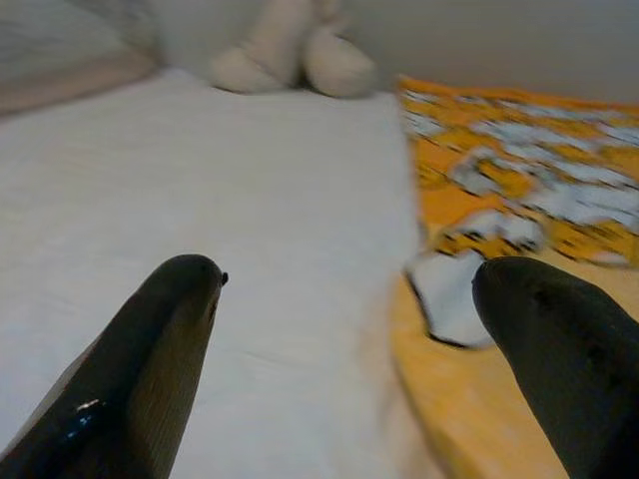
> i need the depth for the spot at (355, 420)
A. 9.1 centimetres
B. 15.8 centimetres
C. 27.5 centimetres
C.
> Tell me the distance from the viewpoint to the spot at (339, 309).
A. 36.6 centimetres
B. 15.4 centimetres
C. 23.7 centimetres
A.
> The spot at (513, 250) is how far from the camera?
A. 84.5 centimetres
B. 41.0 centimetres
B.
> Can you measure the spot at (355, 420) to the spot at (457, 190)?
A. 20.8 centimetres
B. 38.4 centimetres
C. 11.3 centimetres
B.
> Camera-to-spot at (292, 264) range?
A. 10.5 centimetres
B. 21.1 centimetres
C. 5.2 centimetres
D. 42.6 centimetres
D.
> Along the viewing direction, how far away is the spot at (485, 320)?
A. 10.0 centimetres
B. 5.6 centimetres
A.
